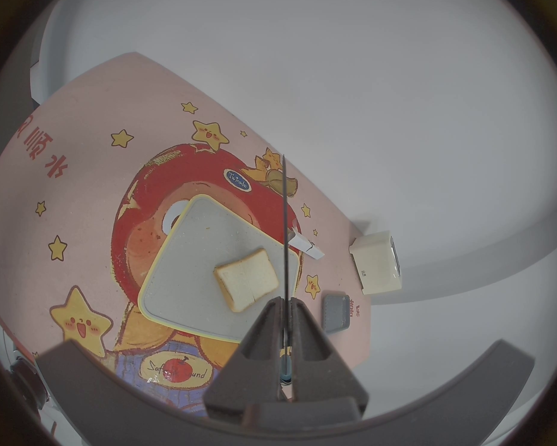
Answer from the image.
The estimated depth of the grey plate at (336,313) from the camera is 39.2 centimeters.
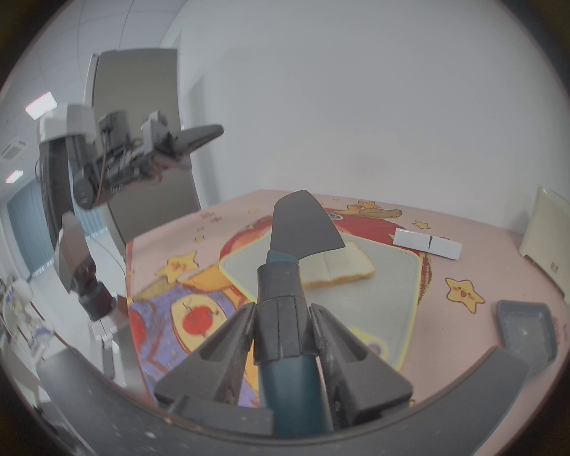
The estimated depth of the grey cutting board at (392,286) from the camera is 15.2 centimeters.
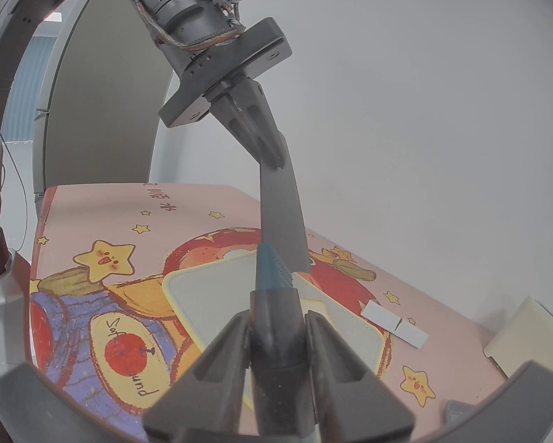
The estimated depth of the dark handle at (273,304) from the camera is 7.7 centimeters.
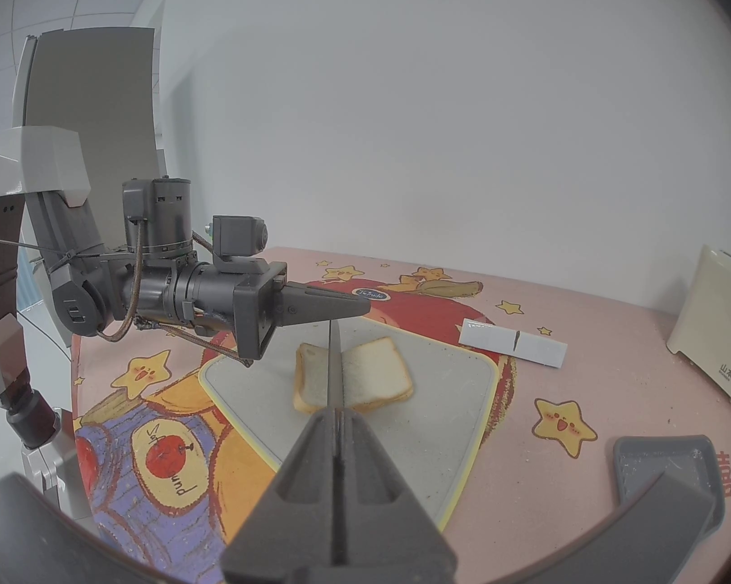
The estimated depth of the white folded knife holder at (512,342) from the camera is 22.4 centimeters.
